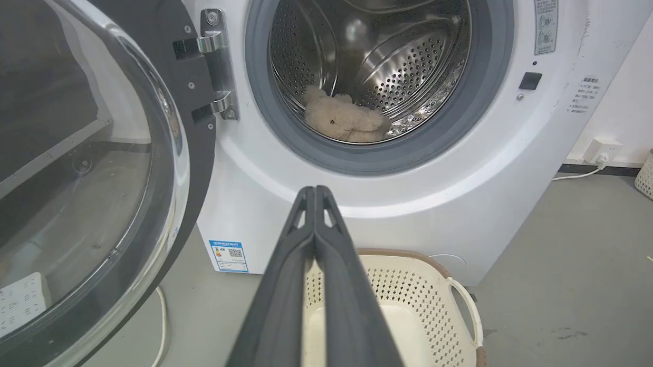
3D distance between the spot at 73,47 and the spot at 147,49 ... 0.066 m
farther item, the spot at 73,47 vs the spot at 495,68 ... the spot at 495,68
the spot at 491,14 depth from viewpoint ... 0.287 m
